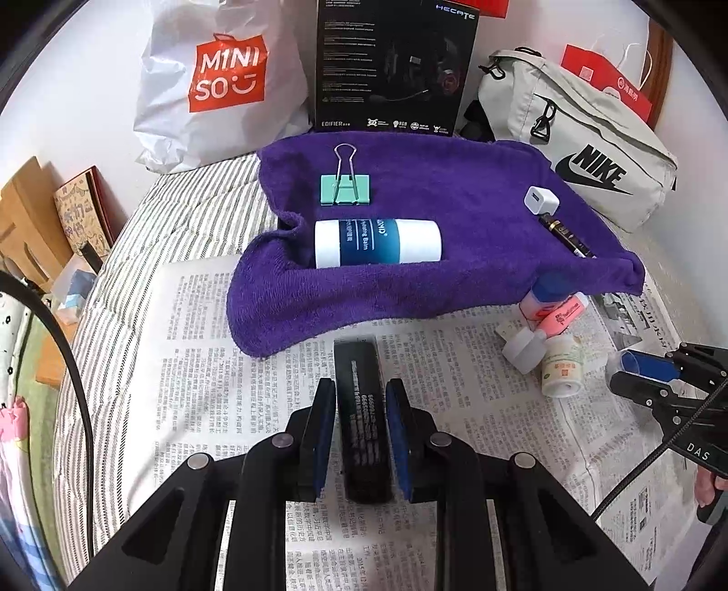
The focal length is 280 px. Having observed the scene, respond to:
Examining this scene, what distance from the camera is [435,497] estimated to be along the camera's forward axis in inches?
2.63

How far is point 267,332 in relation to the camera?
0.476ft

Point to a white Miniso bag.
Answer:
[218,82]

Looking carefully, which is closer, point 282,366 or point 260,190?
point 282,366

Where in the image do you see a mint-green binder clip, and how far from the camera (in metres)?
(345, 187), 0.220 metres

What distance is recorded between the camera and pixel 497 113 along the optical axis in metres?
0.31

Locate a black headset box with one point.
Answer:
(393, 68)

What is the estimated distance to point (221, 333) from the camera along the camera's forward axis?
0.16m

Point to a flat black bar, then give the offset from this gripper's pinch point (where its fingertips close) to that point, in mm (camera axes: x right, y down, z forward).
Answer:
(364,409), offset (2, 6, -15)

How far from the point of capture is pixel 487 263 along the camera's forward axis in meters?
0.15

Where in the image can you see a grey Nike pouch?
[578,145]

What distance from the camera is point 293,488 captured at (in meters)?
0.07

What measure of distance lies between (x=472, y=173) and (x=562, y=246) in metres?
0.13

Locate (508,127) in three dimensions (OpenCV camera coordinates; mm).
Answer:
(219, -278, 300)

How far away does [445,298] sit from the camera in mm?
162

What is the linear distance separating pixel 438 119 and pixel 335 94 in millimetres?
154

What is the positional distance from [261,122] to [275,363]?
285mm

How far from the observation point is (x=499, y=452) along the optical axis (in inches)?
4.88

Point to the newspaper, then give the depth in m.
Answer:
(191, 363), 0.143 m

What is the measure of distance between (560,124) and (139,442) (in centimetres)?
53.9

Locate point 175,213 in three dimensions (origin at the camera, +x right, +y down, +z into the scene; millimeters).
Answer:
(-190, -105, 228)

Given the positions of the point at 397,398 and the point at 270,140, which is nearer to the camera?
the point at 397,398

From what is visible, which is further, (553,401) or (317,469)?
(553,401)
